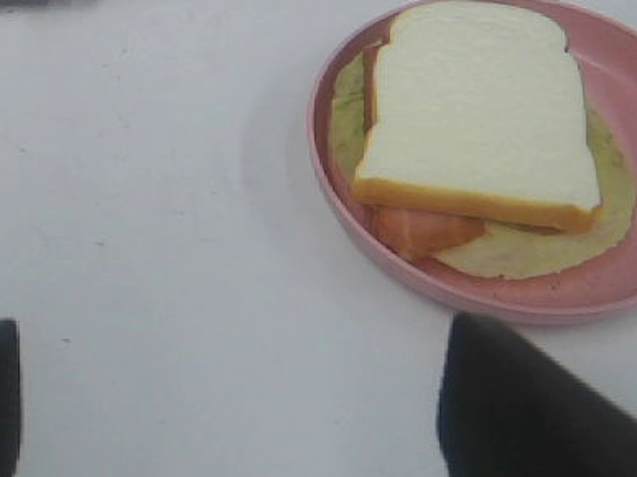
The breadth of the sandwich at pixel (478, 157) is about 12 centimetres.
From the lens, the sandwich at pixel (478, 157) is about 38 centimetres away.
